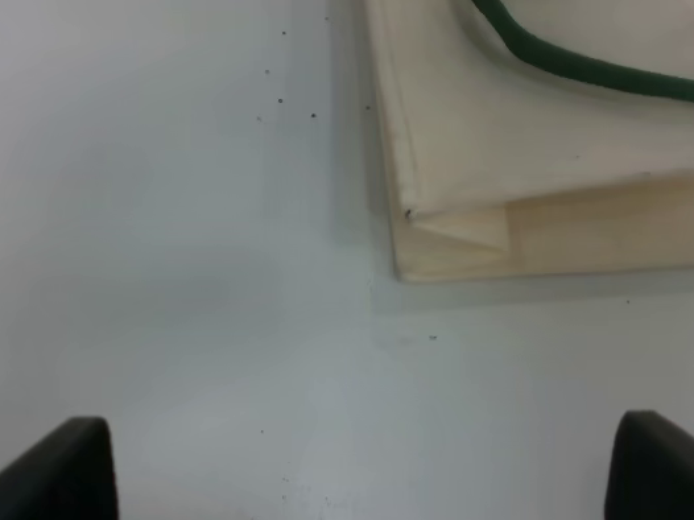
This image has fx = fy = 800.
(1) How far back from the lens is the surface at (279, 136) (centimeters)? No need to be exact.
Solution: 46cm
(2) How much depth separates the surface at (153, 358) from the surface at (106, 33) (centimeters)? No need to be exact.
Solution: 12cm
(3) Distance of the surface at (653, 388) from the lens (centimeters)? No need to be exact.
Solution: 38cm
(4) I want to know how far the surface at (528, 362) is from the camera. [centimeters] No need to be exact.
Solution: 39cm
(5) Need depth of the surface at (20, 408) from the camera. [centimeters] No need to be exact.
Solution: 37cm
